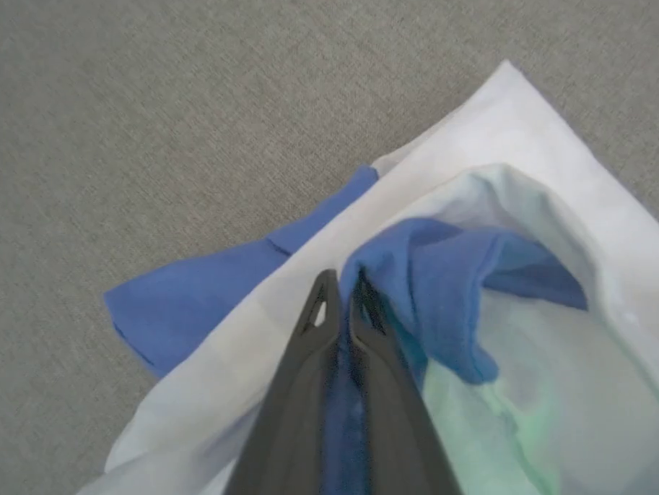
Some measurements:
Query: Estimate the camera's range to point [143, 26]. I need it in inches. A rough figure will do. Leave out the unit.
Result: 6
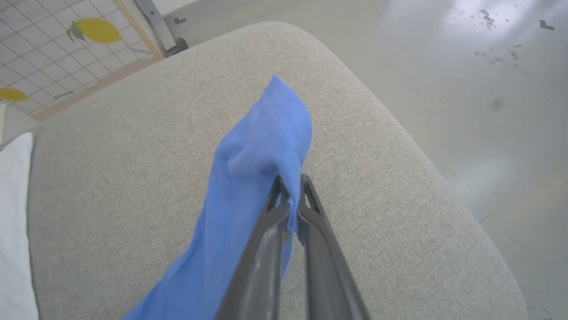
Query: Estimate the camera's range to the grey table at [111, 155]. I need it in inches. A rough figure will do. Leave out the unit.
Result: 9
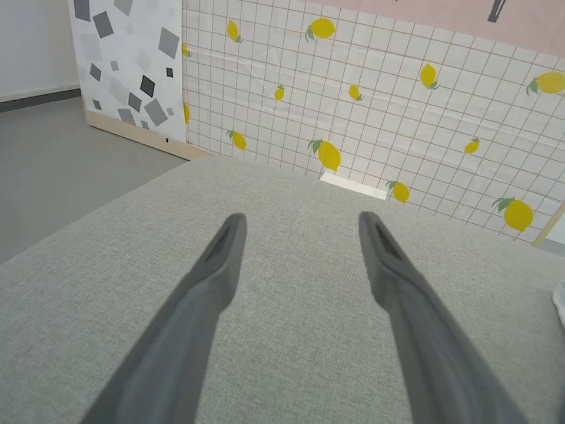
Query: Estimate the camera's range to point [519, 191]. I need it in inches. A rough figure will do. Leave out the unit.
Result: 31
